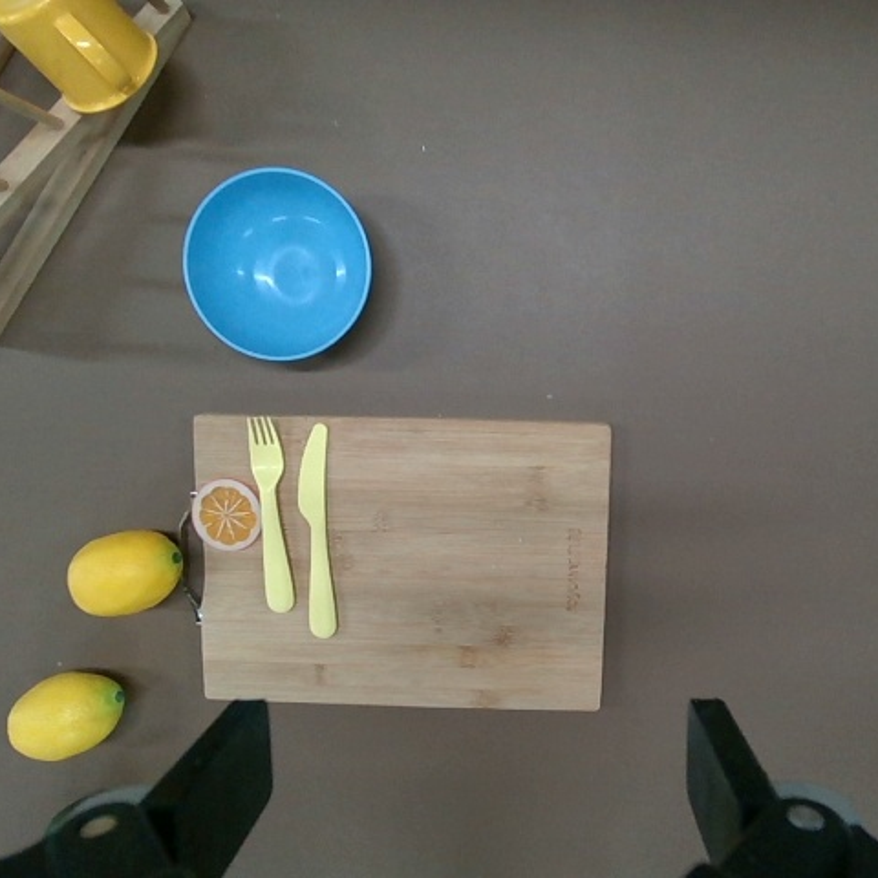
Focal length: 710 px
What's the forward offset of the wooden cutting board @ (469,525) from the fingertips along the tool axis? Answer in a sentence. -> The remaining forward travel before the fingers are even with the wooden cutting board is 39.8 cm.
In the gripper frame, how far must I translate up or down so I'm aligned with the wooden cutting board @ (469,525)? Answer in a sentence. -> The up/down offset of the wooden cutting board @ (469,525) from the tool axis, in gripper coordinates, is 3.5 cm down.
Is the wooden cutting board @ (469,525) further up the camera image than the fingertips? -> Yes.
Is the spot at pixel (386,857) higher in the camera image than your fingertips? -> No.
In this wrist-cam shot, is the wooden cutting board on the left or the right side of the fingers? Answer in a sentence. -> Aligning the TCP with the wooden cutting board requires a shift to the left.
